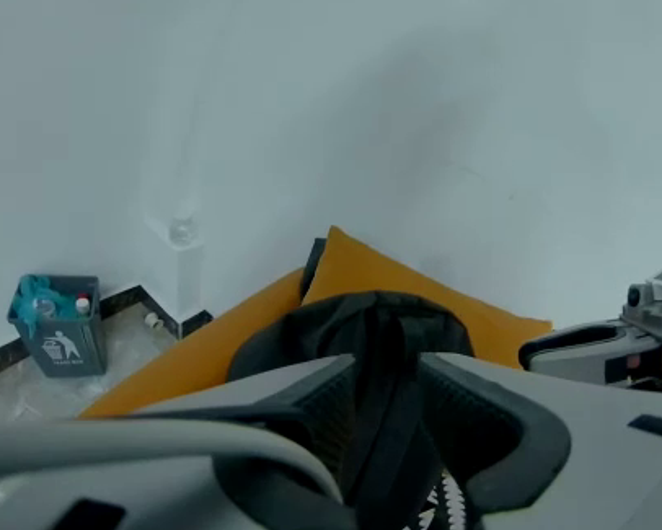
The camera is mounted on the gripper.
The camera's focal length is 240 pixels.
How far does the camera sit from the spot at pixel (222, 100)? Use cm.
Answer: 64.6 centimeters.
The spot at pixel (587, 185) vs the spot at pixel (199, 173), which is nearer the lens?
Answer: The spot at pixel (587, 185).
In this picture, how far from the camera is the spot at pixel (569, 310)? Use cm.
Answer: 42.9 centimeters.
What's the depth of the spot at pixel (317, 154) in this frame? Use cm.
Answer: 58.1 centimeters.
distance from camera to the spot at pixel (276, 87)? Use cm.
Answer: 57.0 centimeters.
